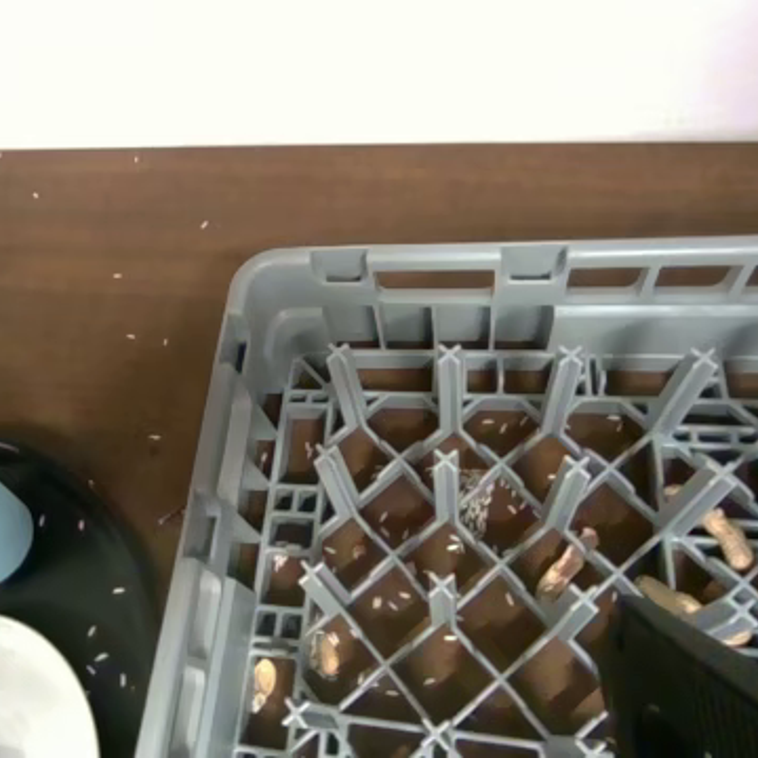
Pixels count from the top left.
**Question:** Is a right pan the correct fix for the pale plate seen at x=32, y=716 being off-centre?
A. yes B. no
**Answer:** B.

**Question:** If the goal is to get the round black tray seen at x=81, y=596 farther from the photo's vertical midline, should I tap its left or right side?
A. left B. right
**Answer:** B.

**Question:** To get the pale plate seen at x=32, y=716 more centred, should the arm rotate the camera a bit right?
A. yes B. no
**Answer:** B.

